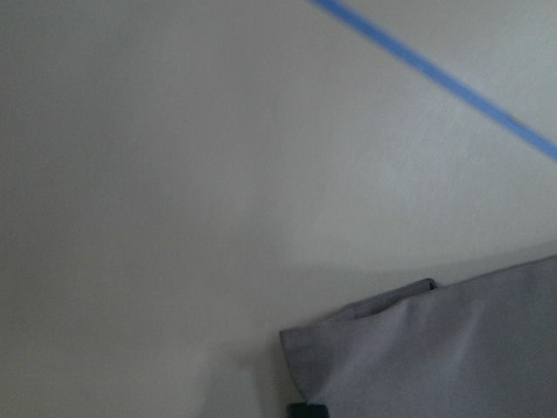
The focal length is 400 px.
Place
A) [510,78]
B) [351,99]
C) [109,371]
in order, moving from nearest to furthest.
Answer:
[109,371]
[351,99]
[510,78]

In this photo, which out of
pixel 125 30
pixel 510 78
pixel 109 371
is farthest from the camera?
pixel 510 78

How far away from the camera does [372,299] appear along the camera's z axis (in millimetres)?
216

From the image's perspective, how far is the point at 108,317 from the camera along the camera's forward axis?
0.611 feet

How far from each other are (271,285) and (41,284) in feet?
0.349

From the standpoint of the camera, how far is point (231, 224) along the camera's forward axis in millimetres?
205

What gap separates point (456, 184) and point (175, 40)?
0.177 metres

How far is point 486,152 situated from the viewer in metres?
0.246

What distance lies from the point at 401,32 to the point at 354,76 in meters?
0.045

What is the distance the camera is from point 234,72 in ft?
0.714

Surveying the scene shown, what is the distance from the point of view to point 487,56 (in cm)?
25.8

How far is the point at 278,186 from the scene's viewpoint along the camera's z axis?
214 mm

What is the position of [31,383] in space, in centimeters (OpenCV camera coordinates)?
(-10.8, 7.5, 17.5)

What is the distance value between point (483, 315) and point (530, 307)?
0.107ft

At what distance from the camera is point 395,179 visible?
0.753ft

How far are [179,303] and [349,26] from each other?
0.598 ft

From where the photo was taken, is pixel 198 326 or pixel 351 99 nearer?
pixel 198 326

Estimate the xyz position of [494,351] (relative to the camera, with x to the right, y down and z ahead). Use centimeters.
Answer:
(12.1, 7.9, 22.7)

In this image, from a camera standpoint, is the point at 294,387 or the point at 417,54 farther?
the point at 417,54

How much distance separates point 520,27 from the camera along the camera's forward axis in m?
0.268

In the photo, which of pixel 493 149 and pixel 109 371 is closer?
pixel 109 371

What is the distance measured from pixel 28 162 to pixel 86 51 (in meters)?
0.062

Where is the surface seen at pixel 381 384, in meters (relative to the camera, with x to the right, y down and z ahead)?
(0.052, 0.087, 0.203)
